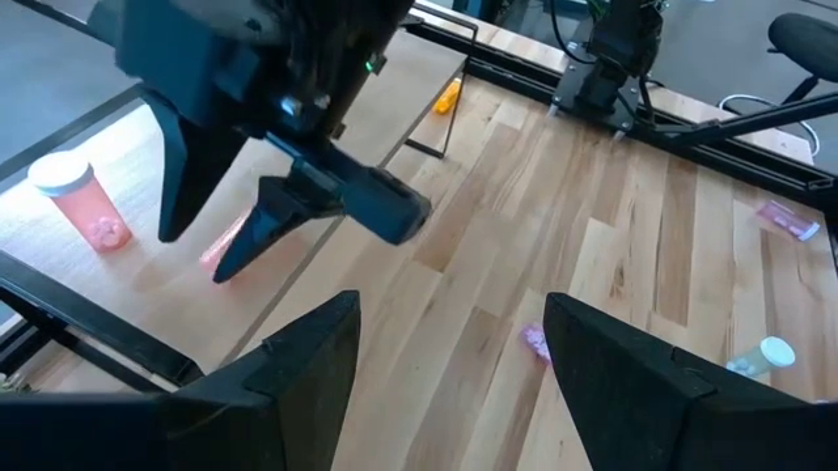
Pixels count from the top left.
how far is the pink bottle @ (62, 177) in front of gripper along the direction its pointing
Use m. 0.121m.
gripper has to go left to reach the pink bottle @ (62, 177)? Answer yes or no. Yes.
